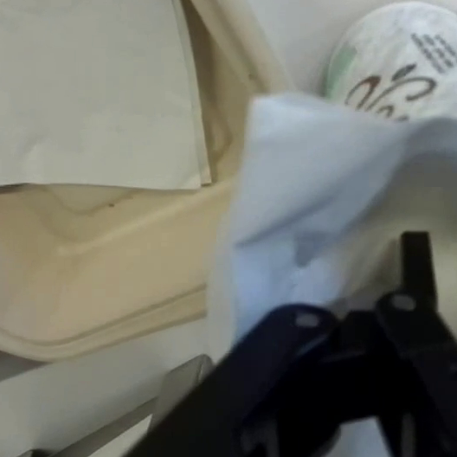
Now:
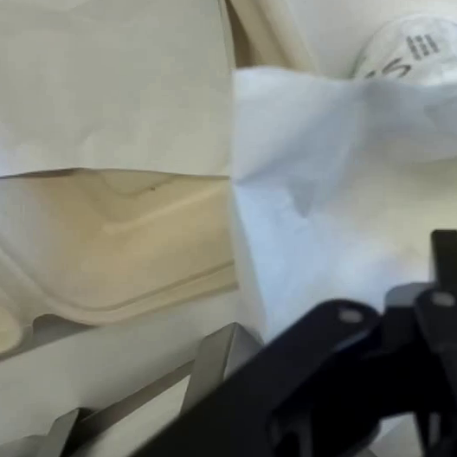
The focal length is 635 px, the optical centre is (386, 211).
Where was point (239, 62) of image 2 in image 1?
[197, 59]
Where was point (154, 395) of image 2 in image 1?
[113, 437]
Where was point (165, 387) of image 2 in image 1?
[125, 427]
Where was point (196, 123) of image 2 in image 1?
[155, 132]
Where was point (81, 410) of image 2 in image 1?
[35, 452]
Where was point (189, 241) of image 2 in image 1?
[149, 265]
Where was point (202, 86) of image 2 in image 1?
[161, 90]
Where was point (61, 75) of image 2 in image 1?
out of view
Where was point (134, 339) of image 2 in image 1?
[93, 374]
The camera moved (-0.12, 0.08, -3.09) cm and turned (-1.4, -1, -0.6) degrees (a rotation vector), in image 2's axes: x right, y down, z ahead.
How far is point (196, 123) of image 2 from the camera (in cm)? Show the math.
Same point in image 1: (155, 132)
Lens distortion: small
With the camera's turn undone = (155, 132) rotated by (1.4, 1, 0.6) degrees = (168, 114)
Shift in x = 168 − 196 = -28 px
Pixels from centre = 168 − 386 = -218 px
Depth = (focal length × move right − pixels from centre × move ahead) / shift = (635 × (-0.12) − (-218) × (-3.09)) / (-28) = (-76.2 − 673.62) / (-28) = -749.82 / (-28) = 26.8 cm
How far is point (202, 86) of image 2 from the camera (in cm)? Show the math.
Same point in image 1: (161, 90)
Lens distortion: small
With the camera's turn undone = (161, 90) rotated by (1.4, 1, 0.6) degrees = (174, 72)
Shift in x = 174 − 202 = -28 px
Pixels from centre = 174 − 386 = -212 px
Depth = (focal length × move right − pixels from centre × move ahead) / shift = (635 × (-0.12) − (-212) × (-3.09)) / (-28) = (-76.2 − 655.08) / (-28) = -731.28 / (-28) = 26.1 cm
